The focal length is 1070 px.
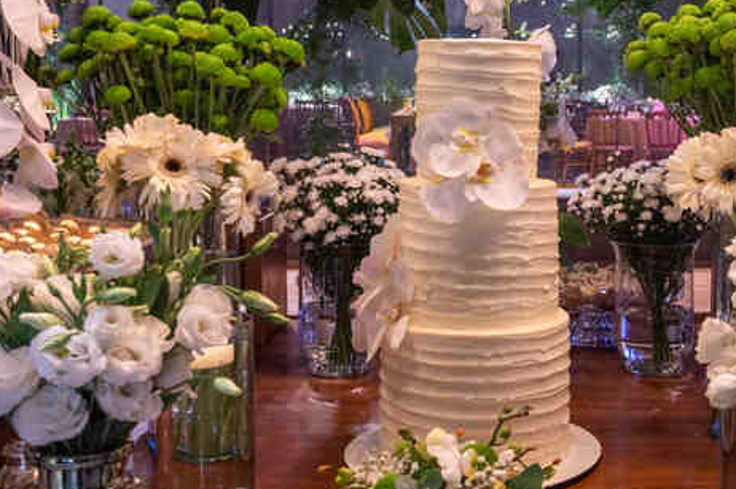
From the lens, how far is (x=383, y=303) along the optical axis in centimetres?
131

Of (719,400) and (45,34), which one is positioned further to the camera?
(45,34)

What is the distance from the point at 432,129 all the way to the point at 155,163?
0.35 meters

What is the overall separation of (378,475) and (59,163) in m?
0.71

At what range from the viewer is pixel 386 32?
2.13 metres

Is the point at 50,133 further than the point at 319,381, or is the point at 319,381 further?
the point at 319,381

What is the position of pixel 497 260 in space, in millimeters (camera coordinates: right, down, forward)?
(160, 20, 1308)

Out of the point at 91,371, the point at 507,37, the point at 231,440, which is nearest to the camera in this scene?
the point at 91,371

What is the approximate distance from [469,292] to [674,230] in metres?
0.52

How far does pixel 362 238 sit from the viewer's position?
1.74 meters

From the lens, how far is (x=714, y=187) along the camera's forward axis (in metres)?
1.26

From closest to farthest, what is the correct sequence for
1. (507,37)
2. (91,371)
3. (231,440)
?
(91,371), (231,440), (507,37)

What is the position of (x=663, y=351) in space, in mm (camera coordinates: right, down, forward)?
(498, 181, 1767)

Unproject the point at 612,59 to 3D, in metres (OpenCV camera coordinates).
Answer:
(1.37, -1.03, 5.81)

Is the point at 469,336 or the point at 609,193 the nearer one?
the point at 469,336

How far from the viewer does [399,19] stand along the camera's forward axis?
2.07 meters

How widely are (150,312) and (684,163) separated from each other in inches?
26.9

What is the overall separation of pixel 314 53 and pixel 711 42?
41.8 inches

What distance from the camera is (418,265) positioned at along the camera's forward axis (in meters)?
1.35

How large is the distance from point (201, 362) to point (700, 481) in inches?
25.2

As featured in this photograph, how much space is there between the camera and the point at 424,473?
0.99 m

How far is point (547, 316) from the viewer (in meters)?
1.36

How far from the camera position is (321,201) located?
1754 mm
